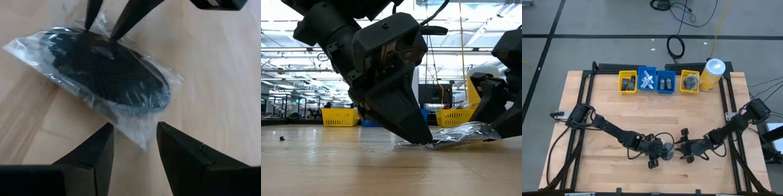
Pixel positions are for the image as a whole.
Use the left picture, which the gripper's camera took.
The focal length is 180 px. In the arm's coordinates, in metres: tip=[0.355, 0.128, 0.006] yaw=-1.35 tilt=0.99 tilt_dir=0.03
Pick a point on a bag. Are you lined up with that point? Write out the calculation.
Bag: at (141, 135)
Spot straight below the gripper: (129, 136)
Offset right in the picture ≈ 0.009 m
Offset up in the picture ≈ 0.002 m
Picture right, in the arm's axes = (cos(yaw), sin(yaw)) = (cos(-1.35), sin(-1.35)) = (0.219, -0.976)
Picture up, in the arm's axes = (-sin(yaw), cos(yaw)) = (0.976, 0.219)
Move = offset right × picture right + offset up × picture up = 0.009 × (0.219, -0.976) + 0.002 × (0.976, 0.219) = (0.004, -0.008) m
New position = tip + move = (0.355, 0.128) + (0.004, -0.008) = (0.359, 0.120) m
Distance to move = √(0.004² + (-0.008)²) = 0.009 m
Lined up (within 0.02 m)? 0.009 < 0.02, so yes
